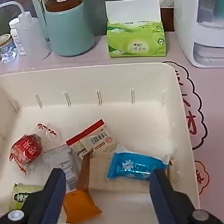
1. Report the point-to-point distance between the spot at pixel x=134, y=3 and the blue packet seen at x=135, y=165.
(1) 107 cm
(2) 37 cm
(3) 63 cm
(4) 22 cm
(2) 37 cm
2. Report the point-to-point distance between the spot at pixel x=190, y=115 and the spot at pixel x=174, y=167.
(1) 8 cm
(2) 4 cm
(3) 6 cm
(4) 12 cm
(4) 12 cm
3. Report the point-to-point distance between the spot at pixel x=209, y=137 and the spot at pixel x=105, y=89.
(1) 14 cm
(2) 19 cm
(2) 19 cm
